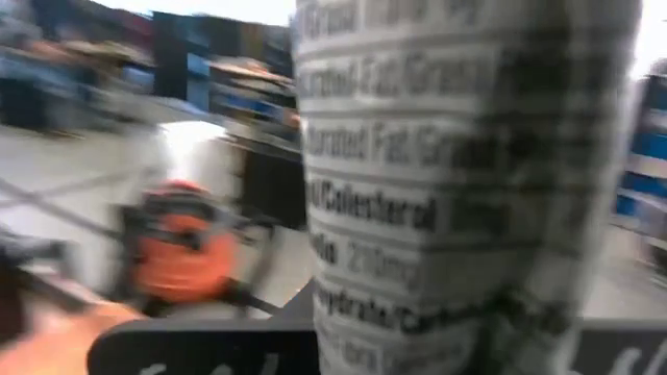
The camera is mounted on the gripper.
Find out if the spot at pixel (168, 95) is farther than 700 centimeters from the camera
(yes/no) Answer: No.
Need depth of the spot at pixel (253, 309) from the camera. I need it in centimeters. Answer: 170.1
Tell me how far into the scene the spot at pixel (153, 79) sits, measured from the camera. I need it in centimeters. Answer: 446.8
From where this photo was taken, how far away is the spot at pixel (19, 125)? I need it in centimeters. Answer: 382.2
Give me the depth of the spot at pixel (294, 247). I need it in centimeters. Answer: 234.4
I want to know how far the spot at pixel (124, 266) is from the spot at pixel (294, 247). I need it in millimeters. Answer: 1057
